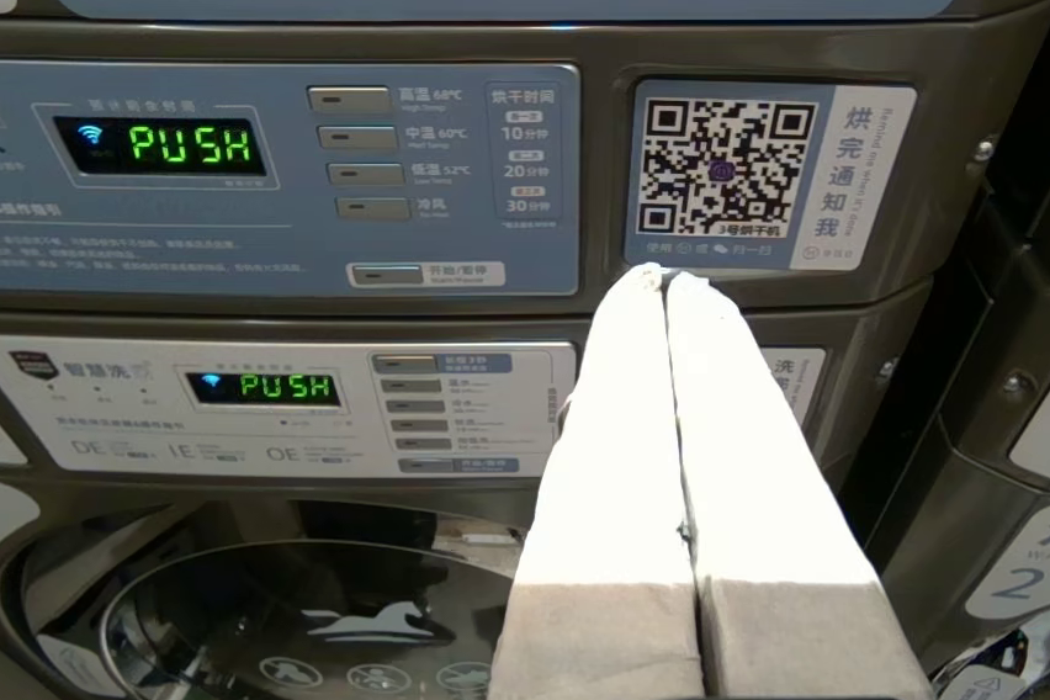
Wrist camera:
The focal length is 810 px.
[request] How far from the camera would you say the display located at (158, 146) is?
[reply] It's 11.4 inches away.
